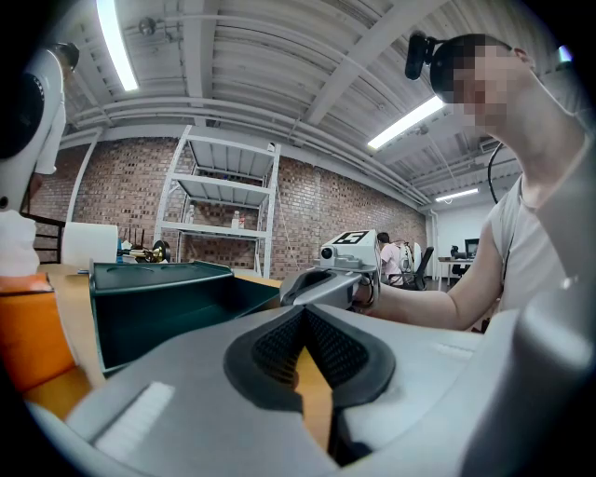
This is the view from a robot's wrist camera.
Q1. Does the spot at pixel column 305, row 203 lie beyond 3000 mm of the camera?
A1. no

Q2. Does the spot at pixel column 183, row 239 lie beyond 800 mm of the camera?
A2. yes

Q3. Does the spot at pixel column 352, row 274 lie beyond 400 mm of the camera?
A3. no

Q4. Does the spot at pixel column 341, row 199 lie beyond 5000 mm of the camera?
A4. no

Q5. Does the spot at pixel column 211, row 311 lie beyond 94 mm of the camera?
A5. yes

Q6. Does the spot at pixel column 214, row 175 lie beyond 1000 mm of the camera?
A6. yes

